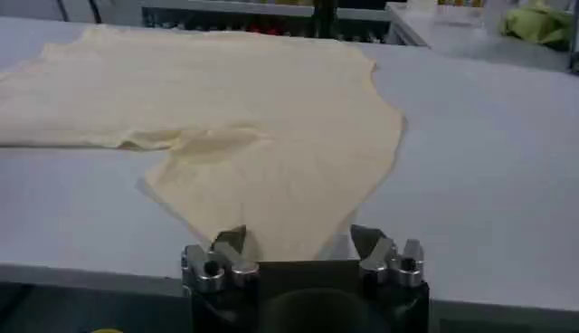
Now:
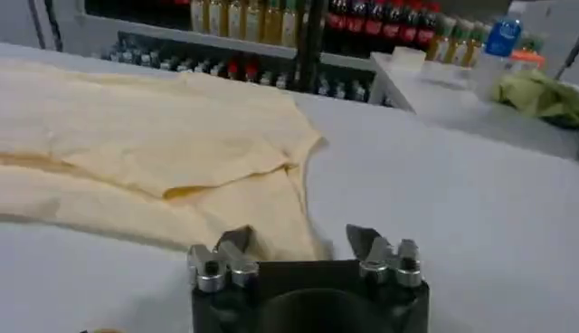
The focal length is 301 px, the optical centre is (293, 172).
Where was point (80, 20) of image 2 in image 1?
[113, 0]
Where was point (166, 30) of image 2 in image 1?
[192, 0]
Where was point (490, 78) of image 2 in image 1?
[499, 14]
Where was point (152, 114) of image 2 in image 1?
[240, 64]
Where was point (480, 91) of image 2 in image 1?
[490, 27]
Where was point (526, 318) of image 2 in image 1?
[510, 152]
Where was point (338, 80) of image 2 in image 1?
[353, 33]
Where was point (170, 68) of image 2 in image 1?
hidden
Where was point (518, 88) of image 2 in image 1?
[523, 20]
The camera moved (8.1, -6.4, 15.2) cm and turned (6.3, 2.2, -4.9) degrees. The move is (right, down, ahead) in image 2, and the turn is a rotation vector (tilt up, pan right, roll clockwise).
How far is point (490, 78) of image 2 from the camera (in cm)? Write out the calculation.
Match in image 1: (499, 14)
Lens distortion: small
Corrected for the turn = (499, 14) rotated by (-6.3, -2.2, 4.9) degrees = (484, 73)
Parallax in x = 484 - 490 = -6 px, too small to triangulate
Depth by eye ≈ 73.4 cm
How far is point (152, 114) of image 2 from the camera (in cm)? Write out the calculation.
Match in image 1: (240, 64)
Lens distortion: small
Corrected for the turn = (240, 64) rotated by (-6.3, -2.2, 4.9) degrees = (238, 95)
Parallax in x = 238 - 152 = 86 px
Pixels from centre = 238 - 293 = -55 px
Depth = (focal length * move right - pixels from centre * move ahead) / parallax = (301 * 8.1 - (-55) * 15.2) / 86 = (2438.1 - (-836)) / 86 = 3274.1 / 86 = 38.1 cm
